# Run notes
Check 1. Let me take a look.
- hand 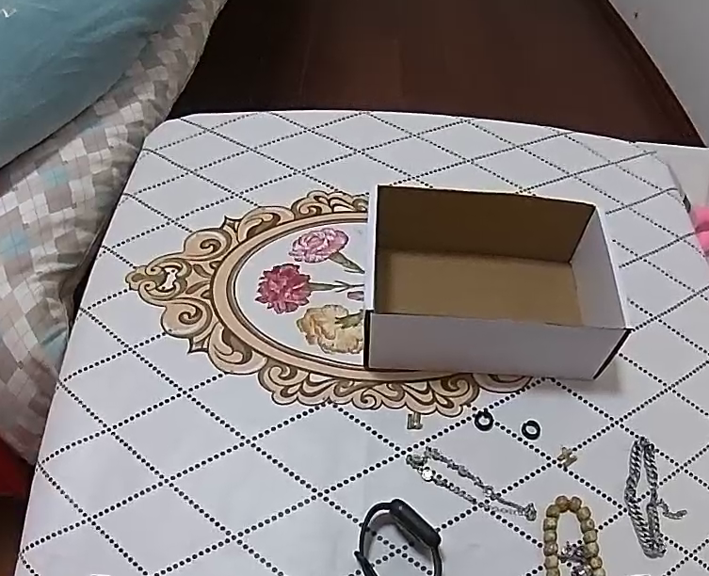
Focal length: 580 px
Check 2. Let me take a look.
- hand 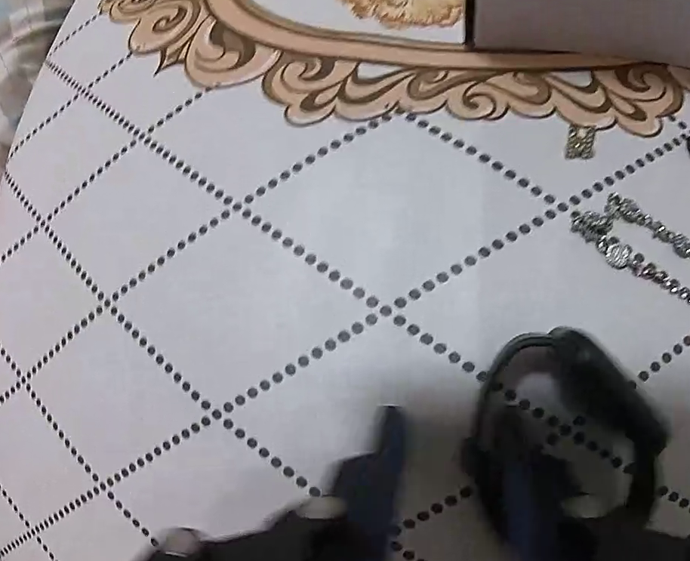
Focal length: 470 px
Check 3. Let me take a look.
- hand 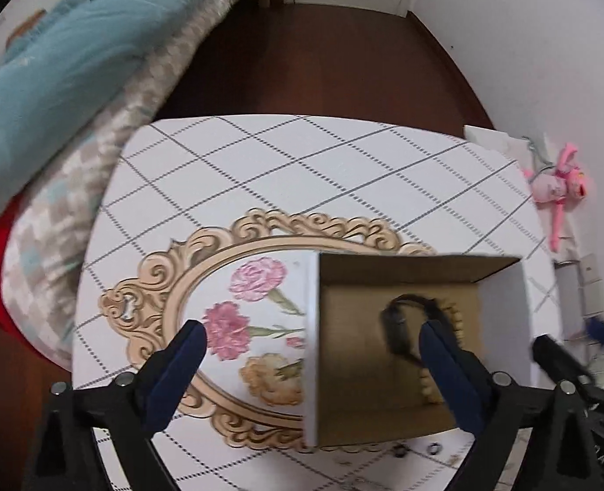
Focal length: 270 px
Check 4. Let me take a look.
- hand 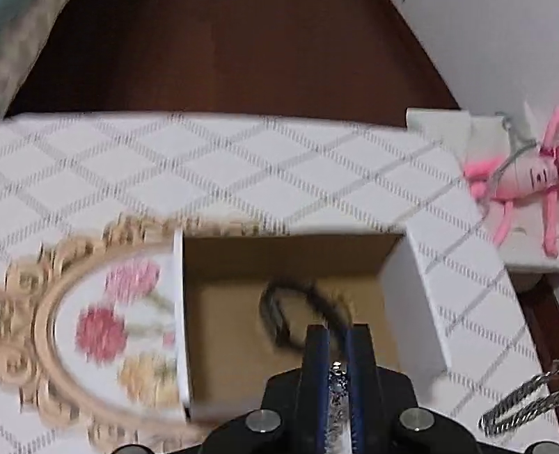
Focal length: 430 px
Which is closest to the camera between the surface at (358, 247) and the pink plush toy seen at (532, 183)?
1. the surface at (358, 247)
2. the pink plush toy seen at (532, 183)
1.
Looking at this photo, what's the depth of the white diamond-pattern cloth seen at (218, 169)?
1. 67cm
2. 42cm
2.
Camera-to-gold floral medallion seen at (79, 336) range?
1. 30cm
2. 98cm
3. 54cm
1.
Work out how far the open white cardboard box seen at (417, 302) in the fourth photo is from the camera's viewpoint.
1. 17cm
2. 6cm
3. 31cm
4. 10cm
3.
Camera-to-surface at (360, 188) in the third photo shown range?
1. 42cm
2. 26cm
2.
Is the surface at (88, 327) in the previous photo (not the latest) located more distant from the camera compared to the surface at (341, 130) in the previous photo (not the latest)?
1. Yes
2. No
2.
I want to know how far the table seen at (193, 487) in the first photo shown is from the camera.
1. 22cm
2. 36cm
2.
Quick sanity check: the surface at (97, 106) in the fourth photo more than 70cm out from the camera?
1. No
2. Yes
2.
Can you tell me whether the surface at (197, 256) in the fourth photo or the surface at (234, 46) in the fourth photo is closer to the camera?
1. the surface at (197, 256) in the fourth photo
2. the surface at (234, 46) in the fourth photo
1.
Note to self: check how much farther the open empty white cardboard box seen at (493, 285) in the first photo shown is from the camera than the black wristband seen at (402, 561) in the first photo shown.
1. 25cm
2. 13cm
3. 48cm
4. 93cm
2.
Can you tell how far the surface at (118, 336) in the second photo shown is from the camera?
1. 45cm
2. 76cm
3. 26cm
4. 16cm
4.
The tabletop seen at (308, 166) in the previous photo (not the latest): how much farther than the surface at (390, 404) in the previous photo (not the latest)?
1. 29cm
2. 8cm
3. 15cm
2.
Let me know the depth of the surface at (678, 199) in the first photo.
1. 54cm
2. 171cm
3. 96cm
1.
